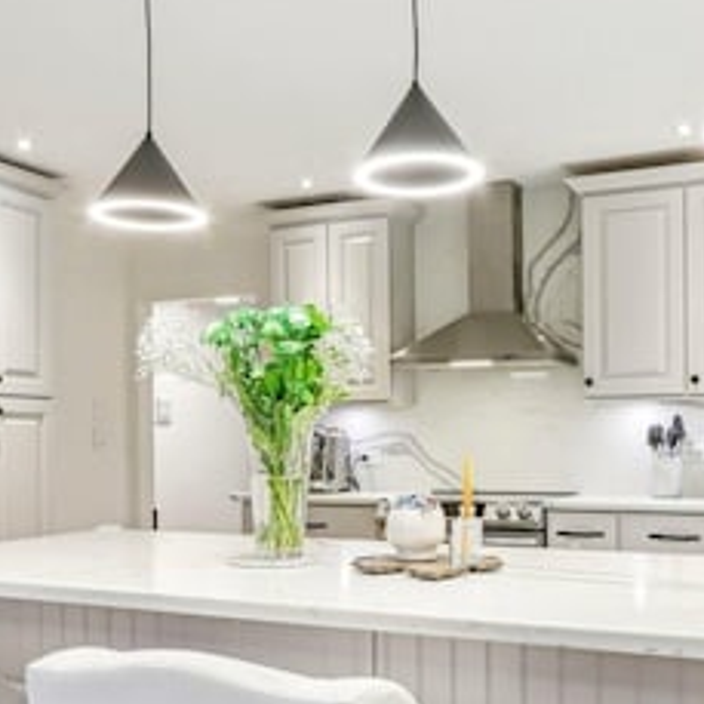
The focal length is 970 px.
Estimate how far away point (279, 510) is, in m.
2.125
